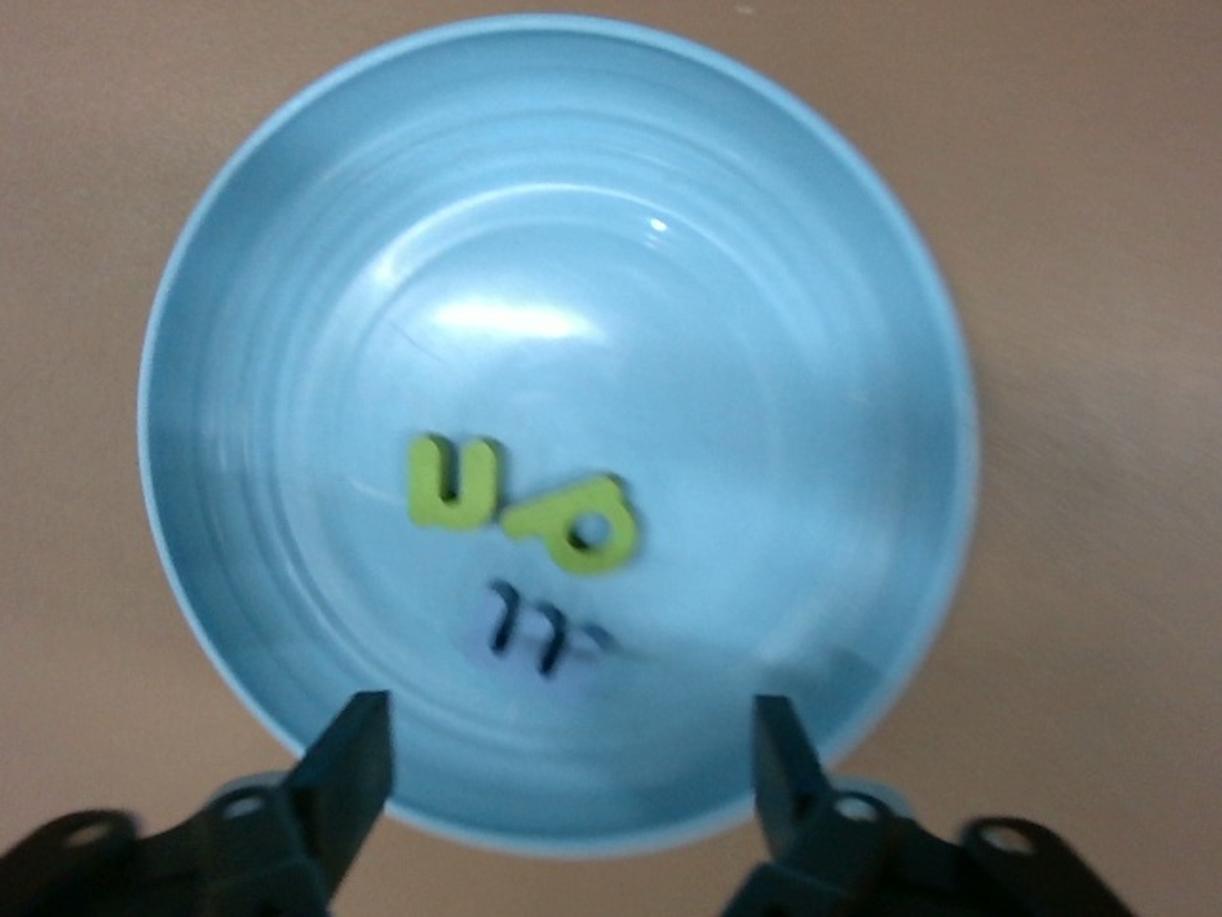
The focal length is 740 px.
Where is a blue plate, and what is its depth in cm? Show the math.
Location: (802, 266)
Opposite edges: (198, 208), (920, 660)
Span in pixels = sqrt((920 - 198)**2 + (660 - 208)**2) = 852 px
True span ~ 19.6 cm
Depth = focal length * true span / span in pixels = 740 * 19.6 / 852 = 17.0 cm
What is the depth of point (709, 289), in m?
0.184
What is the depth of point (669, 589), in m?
0.199
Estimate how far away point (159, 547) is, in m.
0.185
